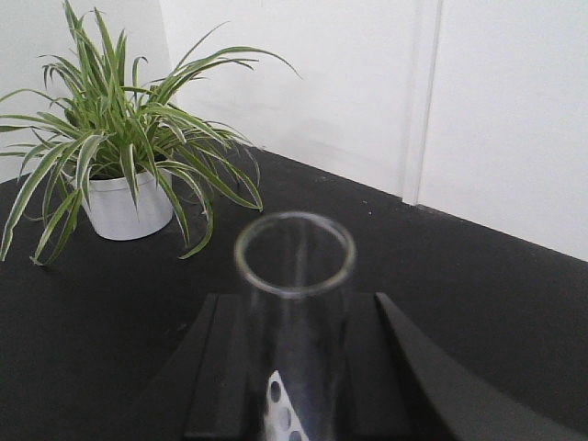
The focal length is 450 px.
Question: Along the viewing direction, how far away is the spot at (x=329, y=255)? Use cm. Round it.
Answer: 10cm

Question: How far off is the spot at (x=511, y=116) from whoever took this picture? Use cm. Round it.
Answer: 68cm

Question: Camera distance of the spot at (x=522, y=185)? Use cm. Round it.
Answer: 72cm

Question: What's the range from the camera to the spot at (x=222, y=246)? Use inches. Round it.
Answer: 30in

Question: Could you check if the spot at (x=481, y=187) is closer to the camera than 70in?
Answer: yes

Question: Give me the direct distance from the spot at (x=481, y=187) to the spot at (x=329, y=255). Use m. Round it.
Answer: 0.73m

